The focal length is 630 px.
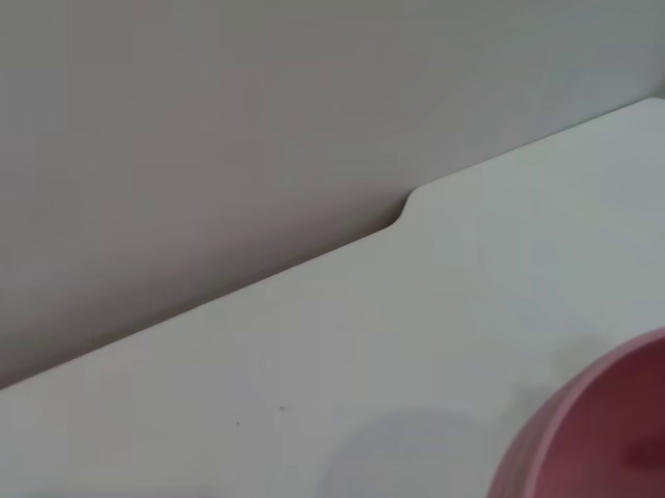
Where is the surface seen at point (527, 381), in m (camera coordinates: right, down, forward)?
(0.115, 0.074, 0.362)

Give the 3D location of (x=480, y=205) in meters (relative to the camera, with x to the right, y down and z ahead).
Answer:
(0.116, -0.034, 0.475)

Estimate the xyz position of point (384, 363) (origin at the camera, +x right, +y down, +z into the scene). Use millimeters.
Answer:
(33, 63, 353)

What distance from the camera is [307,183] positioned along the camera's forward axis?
0.393 metres

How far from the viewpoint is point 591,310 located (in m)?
0.414

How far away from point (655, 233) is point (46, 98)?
1.422 feet

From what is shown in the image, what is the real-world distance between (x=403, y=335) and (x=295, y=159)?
12.1 centimetres

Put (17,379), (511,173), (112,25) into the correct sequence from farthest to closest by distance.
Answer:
(511,173) > (17,379) > (112,25)

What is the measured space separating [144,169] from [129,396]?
0.112 m

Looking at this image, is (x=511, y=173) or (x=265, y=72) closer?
(x=265, y=72)

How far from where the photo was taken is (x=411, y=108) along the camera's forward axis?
1.344 ft

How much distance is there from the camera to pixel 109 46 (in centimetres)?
25.5

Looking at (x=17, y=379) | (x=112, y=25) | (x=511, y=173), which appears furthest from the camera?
(x=511, y=173)

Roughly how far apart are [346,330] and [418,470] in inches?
3.50

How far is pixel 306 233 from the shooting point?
429 millimetres

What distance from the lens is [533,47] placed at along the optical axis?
0.452m

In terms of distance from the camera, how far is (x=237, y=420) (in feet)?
1.025

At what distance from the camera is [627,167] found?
55.0 cm

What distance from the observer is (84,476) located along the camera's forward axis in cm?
28.1

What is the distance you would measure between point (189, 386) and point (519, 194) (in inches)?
11.81

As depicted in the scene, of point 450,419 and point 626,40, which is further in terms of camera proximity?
point 626,40

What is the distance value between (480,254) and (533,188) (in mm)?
104
